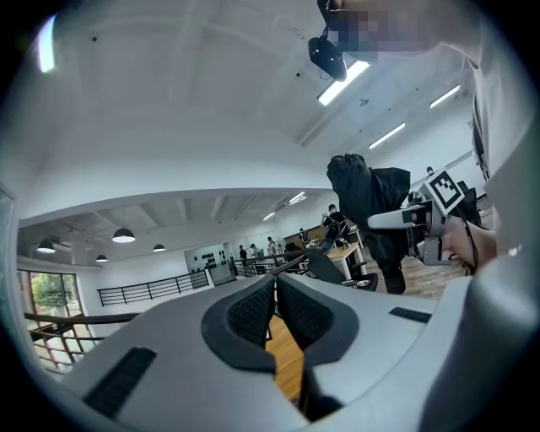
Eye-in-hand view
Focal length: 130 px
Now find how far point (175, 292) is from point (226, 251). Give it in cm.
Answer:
347 cm
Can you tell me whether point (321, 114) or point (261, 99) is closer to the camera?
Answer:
point (261, 99)
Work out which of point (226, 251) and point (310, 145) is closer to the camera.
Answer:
point (310, 145)
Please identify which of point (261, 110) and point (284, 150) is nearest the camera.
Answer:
point (261, 110)
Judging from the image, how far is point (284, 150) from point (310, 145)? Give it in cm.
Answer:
123 cm
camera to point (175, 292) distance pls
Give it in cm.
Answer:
476 cm
